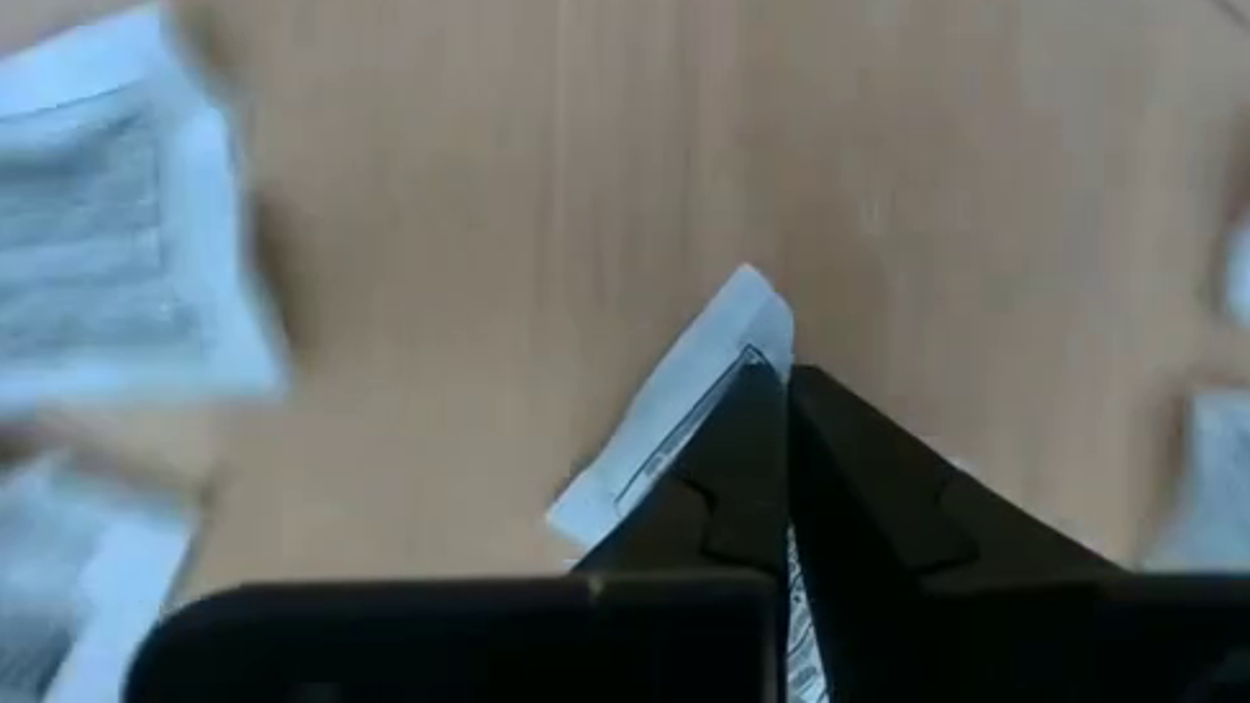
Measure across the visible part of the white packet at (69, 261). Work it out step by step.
Physical span ~ 4.7 cm
Endpoints: (22, 51), (100, 399)
Apparent span = sqrt((100 - 22)**2 + (399 - 51)**2) = 357 px
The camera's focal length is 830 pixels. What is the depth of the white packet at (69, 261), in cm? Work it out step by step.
Depth = focal length * physical span / apparent span = 830 * 4.7 / 357 = 10.9 cm
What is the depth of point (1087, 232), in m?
0.112
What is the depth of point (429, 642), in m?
0.035
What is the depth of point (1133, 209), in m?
0.111
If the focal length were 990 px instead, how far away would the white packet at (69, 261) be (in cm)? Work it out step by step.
Depth = focal length * physical span / apparent span = 990 * 4.7 / 357 = 13.0 cm
